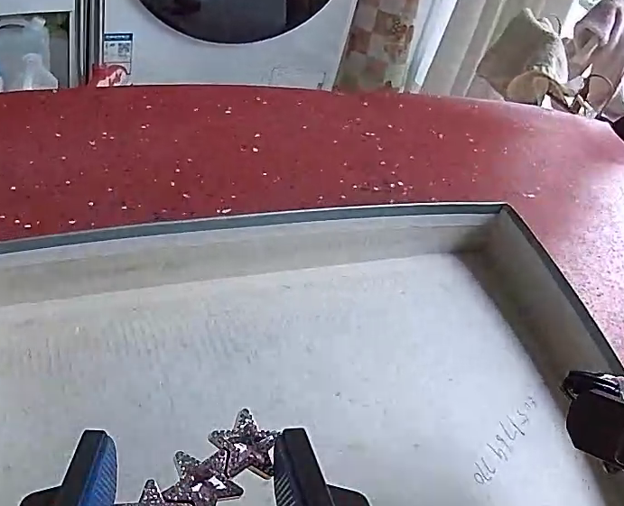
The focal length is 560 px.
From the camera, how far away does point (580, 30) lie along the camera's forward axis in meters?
0.816

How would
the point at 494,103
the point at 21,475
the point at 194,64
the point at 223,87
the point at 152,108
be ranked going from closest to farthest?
the point at 21,475 → the point at 152,108 → the point at 223,87 → the point at 494,103 → the point at 194,64

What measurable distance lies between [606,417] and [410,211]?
145 mm

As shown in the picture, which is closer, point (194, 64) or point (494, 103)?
point (494, 103)

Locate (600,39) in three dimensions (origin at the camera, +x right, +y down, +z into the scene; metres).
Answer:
(0.495, -0.356, 0.795)

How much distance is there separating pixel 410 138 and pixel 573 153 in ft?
0.608

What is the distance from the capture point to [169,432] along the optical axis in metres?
0.189

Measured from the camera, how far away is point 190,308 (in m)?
0.231

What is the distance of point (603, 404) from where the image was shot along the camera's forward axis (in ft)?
0.501

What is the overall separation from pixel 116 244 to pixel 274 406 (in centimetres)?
8.9

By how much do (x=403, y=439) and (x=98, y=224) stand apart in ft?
0.566

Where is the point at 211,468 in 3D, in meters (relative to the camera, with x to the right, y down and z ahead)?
(-0.021, 0.048, 0.116)

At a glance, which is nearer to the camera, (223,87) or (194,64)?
(223,87)

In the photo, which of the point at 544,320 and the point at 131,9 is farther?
the point at 131,9

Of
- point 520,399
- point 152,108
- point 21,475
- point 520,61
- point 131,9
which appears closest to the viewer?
point 21,475

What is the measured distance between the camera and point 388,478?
0.200 meters

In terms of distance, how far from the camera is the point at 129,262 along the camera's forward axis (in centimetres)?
22.0

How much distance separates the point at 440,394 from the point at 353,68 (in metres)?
1.294

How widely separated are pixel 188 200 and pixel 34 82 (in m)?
0.892

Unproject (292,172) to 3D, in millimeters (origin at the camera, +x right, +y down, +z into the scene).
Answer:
(-11, -47, 326)

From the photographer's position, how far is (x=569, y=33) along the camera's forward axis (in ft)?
2.766

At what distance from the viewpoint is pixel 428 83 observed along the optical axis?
4.342 ft

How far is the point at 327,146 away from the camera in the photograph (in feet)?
1.166
